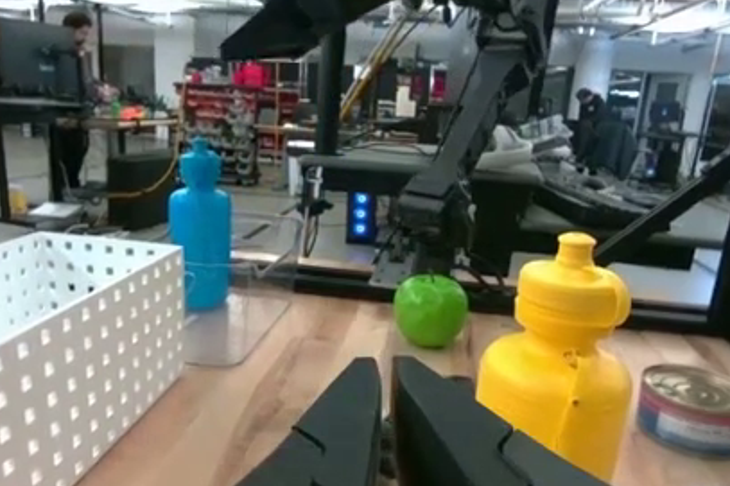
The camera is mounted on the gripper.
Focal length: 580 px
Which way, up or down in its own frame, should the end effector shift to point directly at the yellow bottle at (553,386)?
You'd move down.

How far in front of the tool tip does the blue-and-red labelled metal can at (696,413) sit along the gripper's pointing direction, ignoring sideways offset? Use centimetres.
Close to 29cm.

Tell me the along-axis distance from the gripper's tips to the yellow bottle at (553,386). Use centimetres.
13cm.

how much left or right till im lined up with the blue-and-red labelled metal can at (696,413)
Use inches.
Best guess: 11in to the right.

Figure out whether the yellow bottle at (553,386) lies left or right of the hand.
Right, I think.

